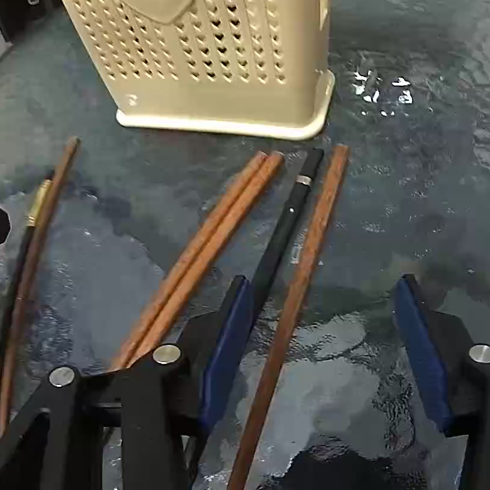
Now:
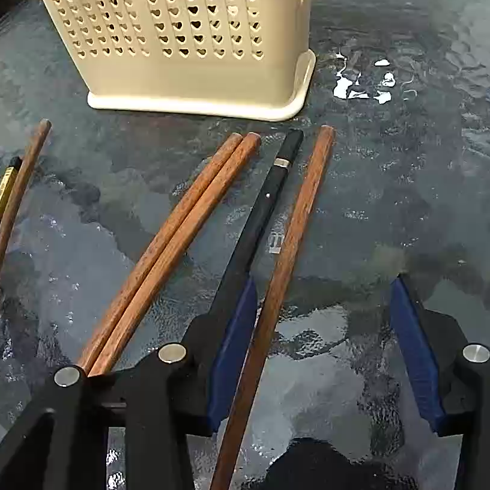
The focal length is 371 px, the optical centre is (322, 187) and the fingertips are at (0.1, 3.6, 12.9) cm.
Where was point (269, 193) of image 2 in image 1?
[292, 208]
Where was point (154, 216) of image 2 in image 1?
[185, 229]
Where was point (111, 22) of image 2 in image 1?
[141, 46]
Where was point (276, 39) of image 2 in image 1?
[297, 64]
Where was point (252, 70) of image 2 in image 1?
[275, 93]
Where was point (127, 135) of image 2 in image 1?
[157, 152]
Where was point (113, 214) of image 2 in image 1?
[145, 227]
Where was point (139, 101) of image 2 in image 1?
[168, 120]
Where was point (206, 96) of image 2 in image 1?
[232, 116]
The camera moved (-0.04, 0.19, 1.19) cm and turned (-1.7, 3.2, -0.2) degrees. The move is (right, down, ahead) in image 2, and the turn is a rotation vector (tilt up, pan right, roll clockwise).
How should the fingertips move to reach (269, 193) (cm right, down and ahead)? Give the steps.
In image 1: (292, 208)
Lens distortion: small
Corrected for the turn = (292, 208) rotated by (1.7, -3.2, 0.2) degrees = (271, 197)
Parallax in y = 197 - 193 = 4 px, too small to triangulate
Estimated depth ≈ 15.3 cm
Right of the camera = (x - centre x) · depth / focal length = (269 - 322) · 15.3 / 371 = -2.2 cm
Down from the camera = (y - centre y) · depth / focal length = (193 - 187) · 15.3 / 371 = 0.2 cm
Offset = (right, down, depth) - fingertips = (-2.2, 0.2, 15.3) - (0.1, 3.6, 12.9) = (-2.3, -3.4, 2.4) cm
Between the fingers? no
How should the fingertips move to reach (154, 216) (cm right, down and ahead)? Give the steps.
In image 1: (185, 229)
Lens distortion: too large to triangulate
Estimated depth ≈ 14.8 cm
Right of the camera ≈ -7.2 cm
Down from the camera ≈ 1.2 cm
Offset = (right, down, depth) - fingertips = (-7.2, 1.2, 14.8) - (0.1, 3.6, 12.9) = (-7.3, -2.4, 1.9) cm
Between the fingers? no
